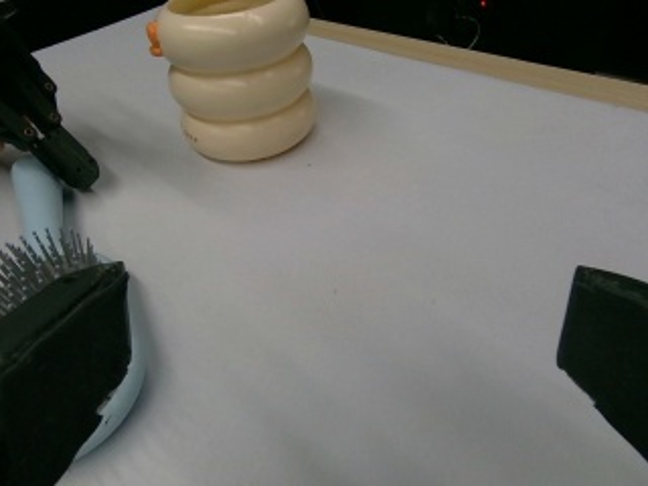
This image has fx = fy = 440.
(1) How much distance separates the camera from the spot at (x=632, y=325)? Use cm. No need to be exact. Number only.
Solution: 8
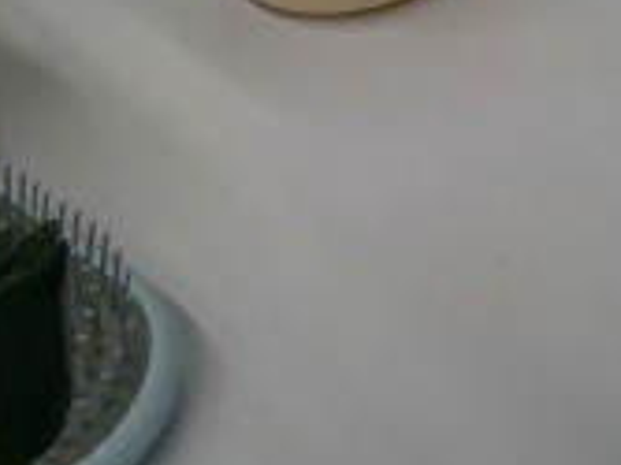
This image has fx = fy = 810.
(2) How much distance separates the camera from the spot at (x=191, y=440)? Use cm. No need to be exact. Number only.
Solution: 20
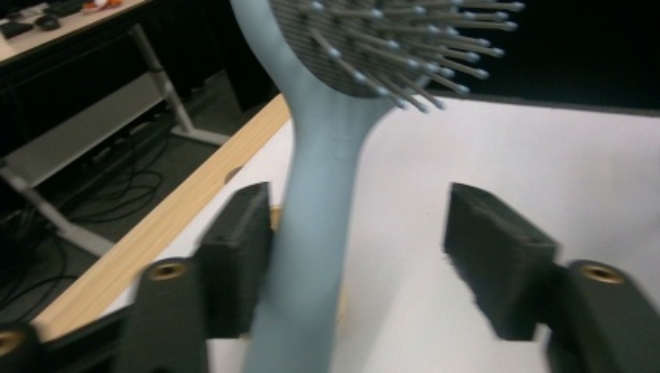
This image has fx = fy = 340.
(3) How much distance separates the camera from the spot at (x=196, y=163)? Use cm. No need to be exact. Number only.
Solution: 172
